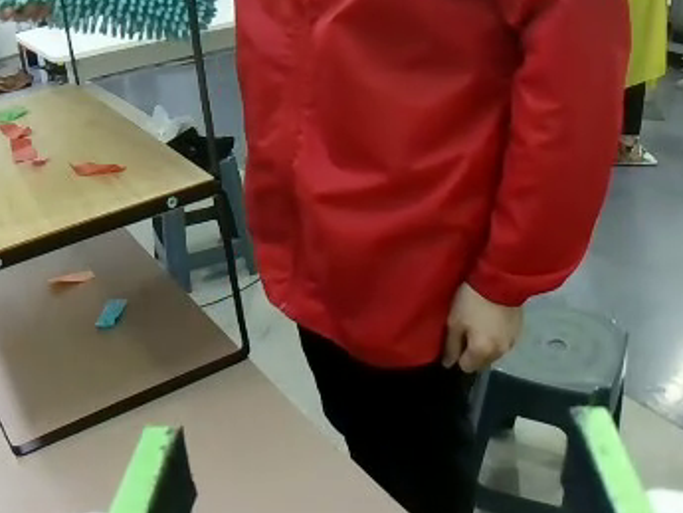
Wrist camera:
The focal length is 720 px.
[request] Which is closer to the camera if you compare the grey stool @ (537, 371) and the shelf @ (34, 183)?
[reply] shelf
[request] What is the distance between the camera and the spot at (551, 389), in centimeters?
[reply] 117.2
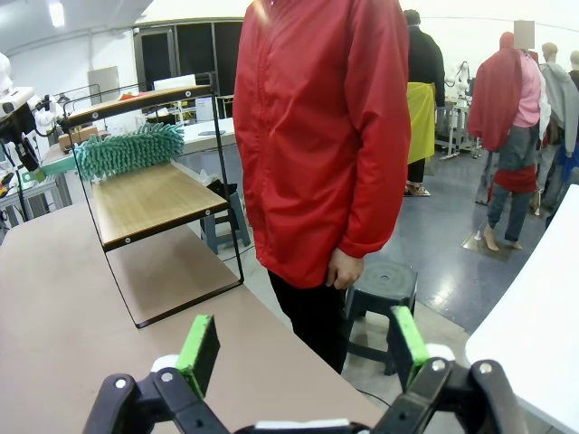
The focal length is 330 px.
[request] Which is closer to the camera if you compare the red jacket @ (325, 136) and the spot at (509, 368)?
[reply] spot at (509, 368)
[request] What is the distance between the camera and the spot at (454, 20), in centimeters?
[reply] 454.6
